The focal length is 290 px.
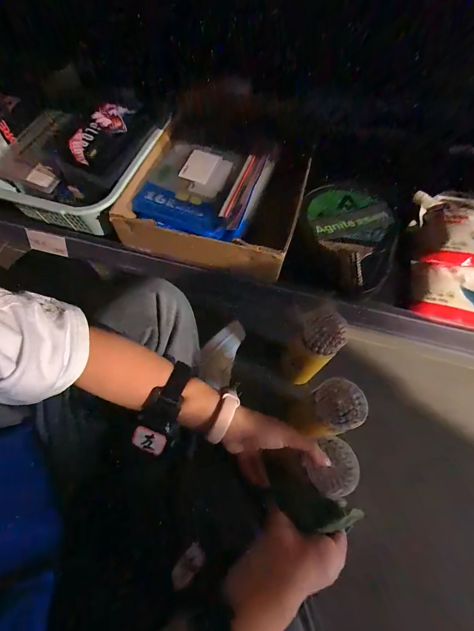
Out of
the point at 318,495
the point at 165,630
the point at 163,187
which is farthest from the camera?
the point at 163,187

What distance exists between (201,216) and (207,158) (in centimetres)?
14.1

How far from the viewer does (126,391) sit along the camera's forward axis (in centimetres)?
30.2

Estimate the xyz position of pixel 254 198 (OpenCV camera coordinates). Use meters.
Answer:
(0.022, -0.200, 0.499)

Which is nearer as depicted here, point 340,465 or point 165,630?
point 165,630

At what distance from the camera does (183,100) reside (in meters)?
0.491

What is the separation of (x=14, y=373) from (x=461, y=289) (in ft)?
1.923

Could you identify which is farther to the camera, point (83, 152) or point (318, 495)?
point (83, 152)

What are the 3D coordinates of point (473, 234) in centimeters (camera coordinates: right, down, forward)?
(36.7, -12.9, 49.9)

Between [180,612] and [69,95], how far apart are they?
68.8 cm

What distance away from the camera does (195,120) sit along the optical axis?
541 millimetres

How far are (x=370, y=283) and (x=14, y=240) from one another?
2.266 ft

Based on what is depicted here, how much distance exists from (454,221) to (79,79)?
0.637 meters

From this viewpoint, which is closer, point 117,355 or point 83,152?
point 117,355

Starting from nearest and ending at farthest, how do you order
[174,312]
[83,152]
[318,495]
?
[318,495] < [174,312] < [83,152]

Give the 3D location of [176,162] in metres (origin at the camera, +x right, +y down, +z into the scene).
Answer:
(-0.123, -0.295, 0.545)

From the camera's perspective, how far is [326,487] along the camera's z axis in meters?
0.328

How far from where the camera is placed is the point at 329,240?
20.32 inches

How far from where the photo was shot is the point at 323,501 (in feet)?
1.048

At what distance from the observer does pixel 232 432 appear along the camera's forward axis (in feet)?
1.059

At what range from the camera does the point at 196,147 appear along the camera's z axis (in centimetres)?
58.5

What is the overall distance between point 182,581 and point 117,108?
65.6cm

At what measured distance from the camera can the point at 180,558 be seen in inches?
10.89
